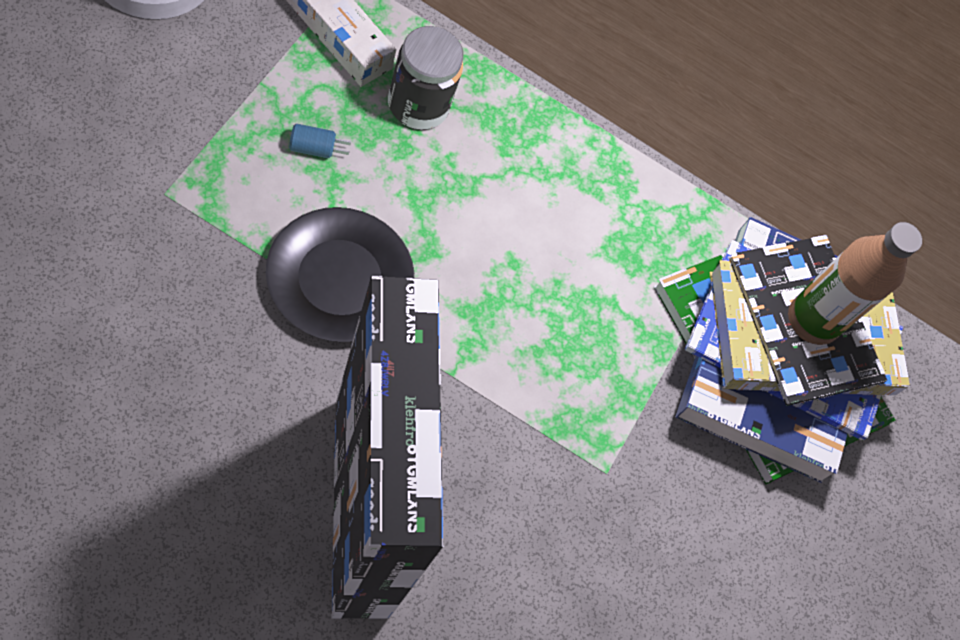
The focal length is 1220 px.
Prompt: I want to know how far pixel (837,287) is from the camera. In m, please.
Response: 1.17 m

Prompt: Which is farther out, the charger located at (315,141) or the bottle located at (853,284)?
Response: the charger

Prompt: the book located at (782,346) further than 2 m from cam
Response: no

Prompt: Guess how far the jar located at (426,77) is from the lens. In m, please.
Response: 1.30 m

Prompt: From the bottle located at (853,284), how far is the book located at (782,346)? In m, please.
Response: 0.12 m

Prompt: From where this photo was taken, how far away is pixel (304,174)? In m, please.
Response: 1.34 m

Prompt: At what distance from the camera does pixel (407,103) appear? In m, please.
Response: 1.35 m

